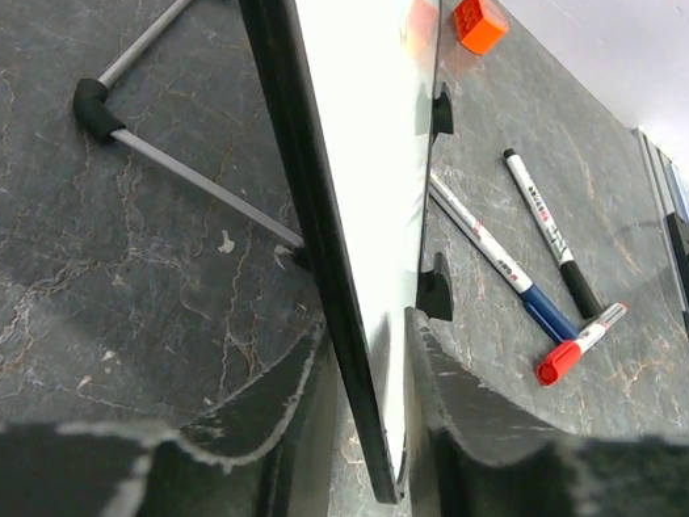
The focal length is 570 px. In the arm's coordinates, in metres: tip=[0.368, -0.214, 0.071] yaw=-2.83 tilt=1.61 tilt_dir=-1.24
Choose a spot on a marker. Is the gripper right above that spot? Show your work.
Marker: at (583, 294)
Where the gripper would land: (370, 320)
Gap right in the picture: about 0.214 m
Gap up in the picture: about 0.143 m
Picture right, in the arm's axes = (cos(yaw), sin(yaw)) = (cos(-2.83), sin(-2.83)) = (-0.952, -0.307)
Picture up, in the arm's axes = (-sin(yaw), cos(yaw)) = (0.307, -0.952)
Move = gap right * picture right + gap up * picture up = 0.214 * (-0.952, -0.307) + 0.143 * (0.307, -0.952) = (-0.160, -0.202) m
Goal = tip + move = (0.368, -0.214) + (-0.160, -0.202) = (0.208, -0.416) m
Length of the move = sqrt((-0.160)^2 + (-0.202)^2) = 0.258 m
Lined up (within 0.02 m)? 0.258 >= 0.02, so no
